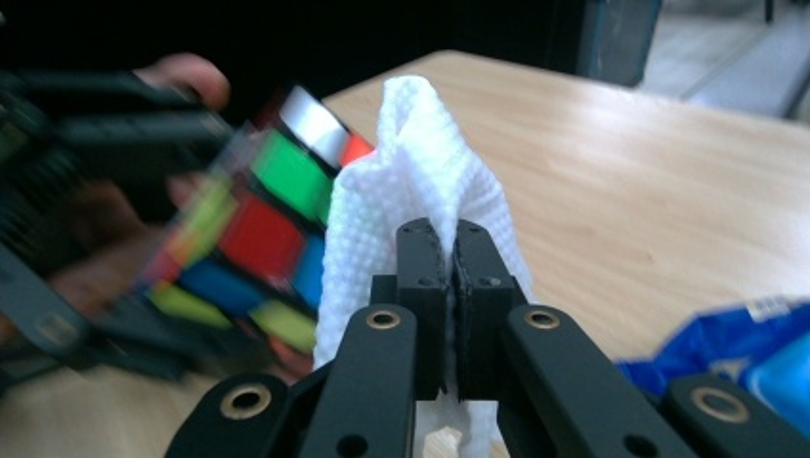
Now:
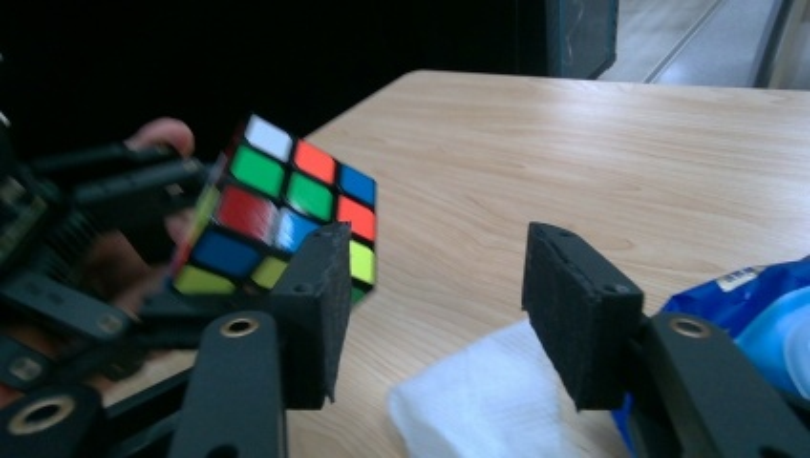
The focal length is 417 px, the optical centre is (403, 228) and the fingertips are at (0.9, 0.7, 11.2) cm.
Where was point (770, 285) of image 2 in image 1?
[802, 319]
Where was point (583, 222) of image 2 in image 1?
[604, 229]
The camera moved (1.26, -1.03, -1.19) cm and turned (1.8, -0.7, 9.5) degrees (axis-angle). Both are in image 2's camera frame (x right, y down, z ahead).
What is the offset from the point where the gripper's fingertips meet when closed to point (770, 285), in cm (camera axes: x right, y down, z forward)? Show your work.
In image 1: (802, 319)
Lens distortion: small
Corrected for the turn = (802, 319) rotated by (-1.8, 0.7, -9.5) degrees = (825, 265)
Parallax in x = 825 - 770 = 55 px
Pixels from centre = 825 - 403 = 422 px
Depth = (focal length × move right - pixels from centre × move ahead) / parallax = (417 × 1.26 - 422 × (-1.19)) / 55 = (525.42 - (-502.18)) / 55 = 1027.6 / 55 = 18.7 cm
Right of the camera ≈ 16.7 cm
Down from the camera ≈ 2.6 cm
Offset = (right, down, depth) - fingertips = (16.7, 2.6, 18.7) - (0.9, 0.7, 11.2) = (15.8, 1.9, 7.5) cm
Between the fingers? no
